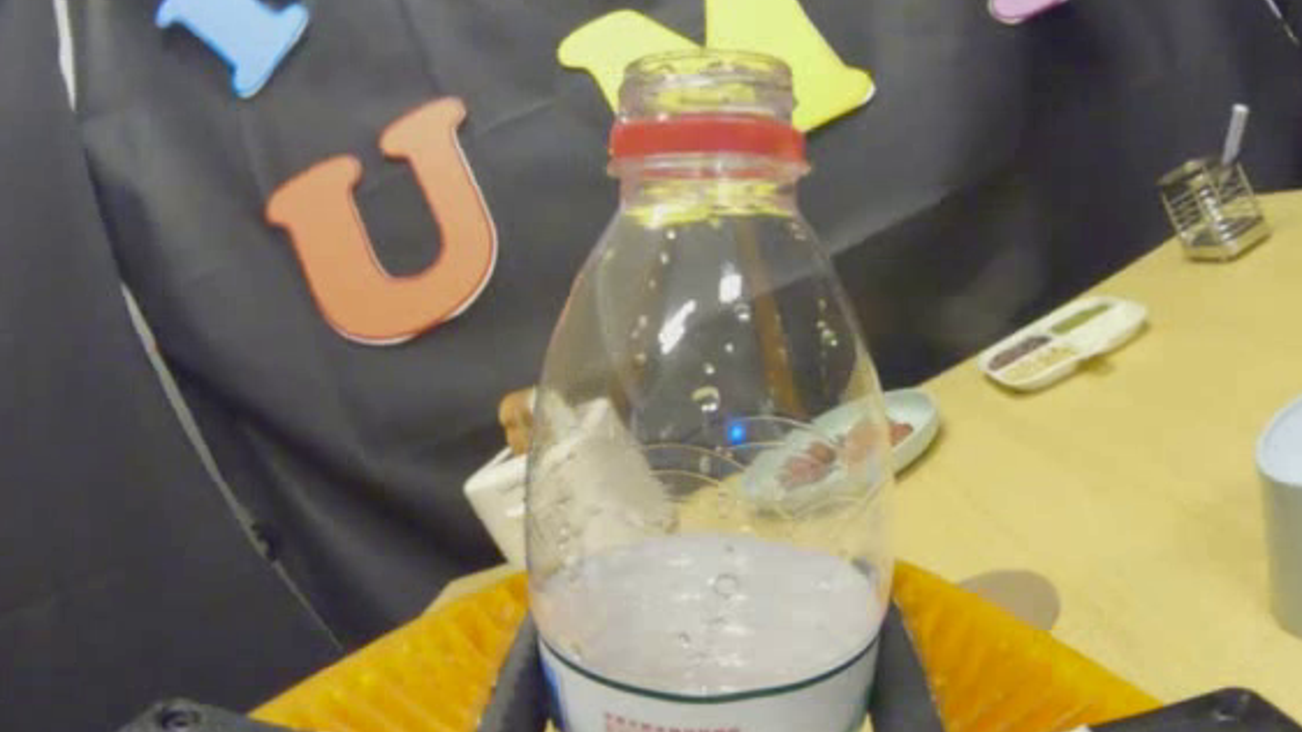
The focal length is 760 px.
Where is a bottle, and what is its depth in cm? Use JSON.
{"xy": [707, 418], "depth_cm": 9.9}
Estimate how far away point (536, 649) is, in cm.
10.9
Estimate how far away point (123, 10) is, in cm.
97.0
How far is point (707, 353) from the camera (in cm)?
10.2
